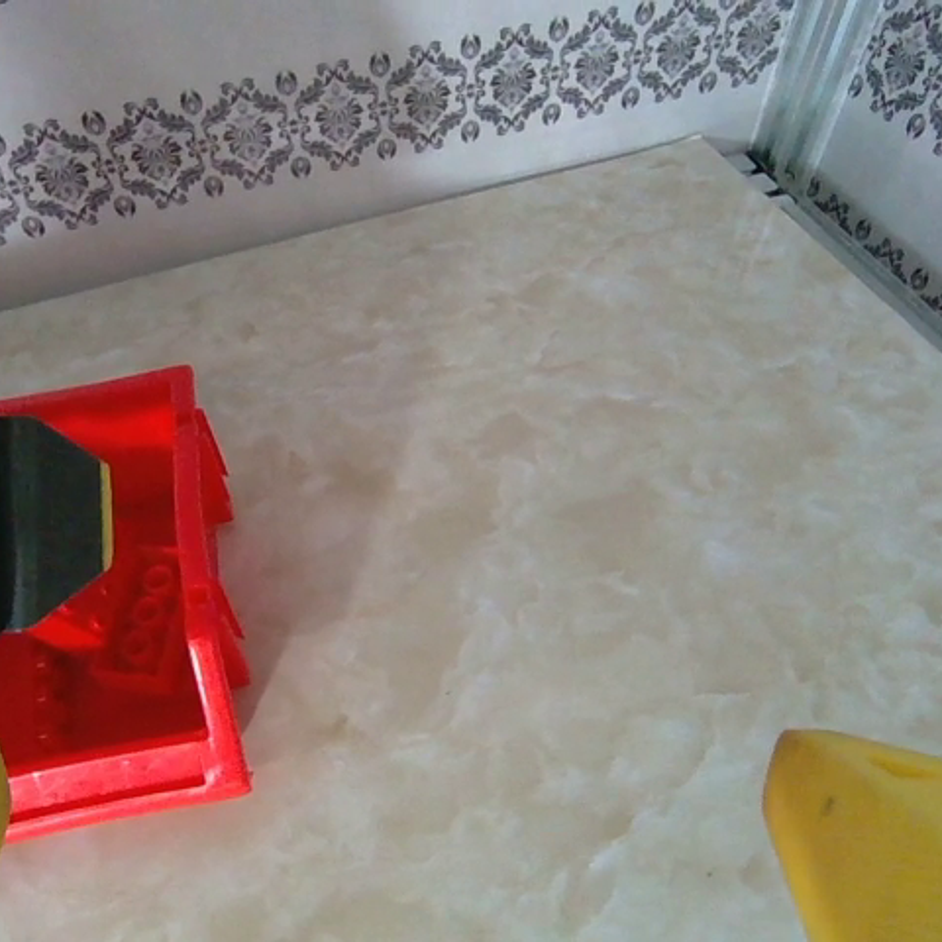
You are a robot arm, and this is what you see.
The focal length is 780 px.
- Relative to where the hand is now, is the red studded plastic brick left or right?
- left
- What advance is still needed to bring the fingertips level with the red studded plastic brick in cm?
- roughly 19.0 centimeters
